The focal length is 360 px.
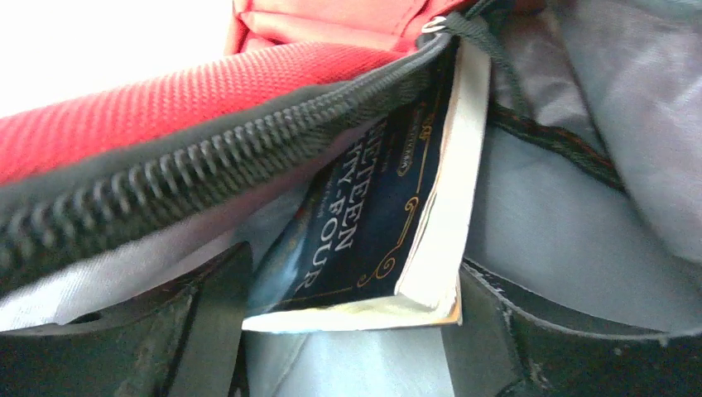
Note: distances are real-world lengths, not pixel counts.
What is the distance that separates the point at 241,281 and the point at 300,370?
103mm

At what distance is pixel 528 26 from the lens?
6.63 inches

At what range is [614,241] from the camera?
0.128 metres

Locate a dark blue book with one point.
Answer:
(363,223)

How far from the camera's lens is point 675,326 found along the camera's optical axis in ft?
0.362

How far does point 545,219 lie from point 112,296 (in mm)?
161

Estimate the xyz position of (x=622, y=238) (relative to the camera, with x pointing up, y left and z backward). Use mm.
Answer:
(-14, -97, -127)

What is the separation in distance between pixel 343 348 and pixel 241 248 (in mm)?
91

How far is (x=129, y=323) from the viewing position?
69 mm

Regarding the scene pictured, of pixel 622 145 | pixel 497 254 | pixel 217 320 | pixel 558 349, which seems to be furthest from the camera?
pixel 497 254

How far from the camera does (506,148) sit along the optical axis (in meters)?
0.166

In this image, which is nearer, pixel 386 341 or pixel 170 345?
pixel 170 345

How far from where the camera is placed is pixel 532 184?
155 mm

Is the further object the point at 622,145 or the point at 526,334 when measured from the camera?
the point at 622,145

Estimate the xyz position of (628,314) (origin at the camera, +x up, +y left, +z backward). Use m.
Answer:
(-0.039, -0.094, -0.120)

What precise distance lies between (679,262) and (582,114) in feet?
0.212

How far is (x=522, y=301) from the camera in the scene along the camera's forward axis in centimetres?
8.8

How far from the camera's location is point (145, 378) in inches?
2.77
